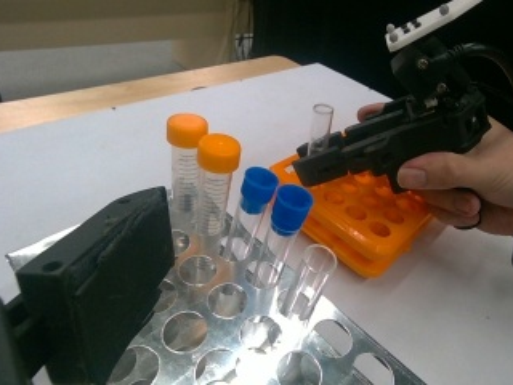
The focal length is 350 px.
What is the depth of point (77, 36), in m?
1.37
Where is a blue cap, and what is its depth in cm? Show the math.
Pixel: (292, 204)
Edge pixels: (285, 234), (298, 186)
Size in the image = √((298 − 285)² + (234 − 186)²) = 50 px
Physical size ≈ 2.2 cm
Depth = focal length × physical size / size in the image = 350 × 2.2 / 50 = 15.4 cm
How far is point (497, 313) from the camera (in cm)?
28.5
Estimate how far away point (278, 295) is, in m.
0.17
